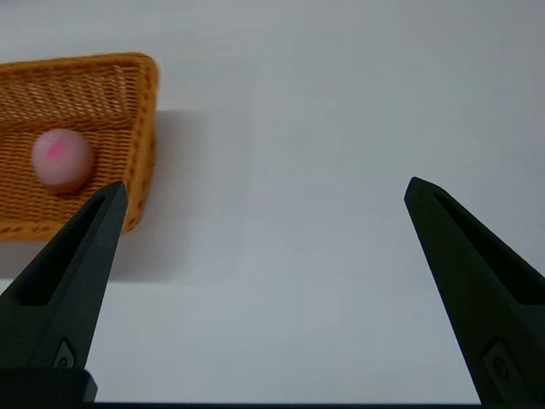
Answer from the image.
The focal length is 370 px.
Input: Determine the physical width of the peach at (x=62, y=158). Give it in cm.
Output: 6.3 cm
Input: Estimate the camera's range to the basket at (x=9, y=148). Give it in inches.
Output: 17.5 in
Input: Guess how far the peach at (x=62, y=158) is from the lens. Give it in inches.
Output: 14.4 in
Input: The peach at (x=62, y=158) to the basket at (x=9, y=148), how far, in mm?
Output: 130 mm
